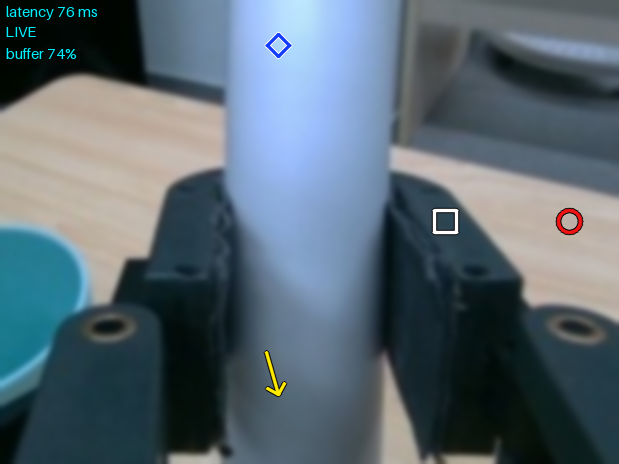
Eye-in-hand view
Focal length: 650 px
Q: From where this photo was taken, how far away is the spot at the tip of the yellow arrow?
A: 9.5 centimeters
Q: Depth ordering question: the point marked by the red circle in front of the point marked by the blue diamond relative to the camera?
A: No
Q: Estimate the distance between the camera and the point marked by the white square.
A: 9.0 centimeters
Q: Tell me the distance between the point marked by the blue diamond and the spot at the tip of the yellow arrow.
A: 4.9 centimeters
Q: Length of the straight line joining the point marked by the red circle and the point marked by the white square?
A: 34.6 centimeters
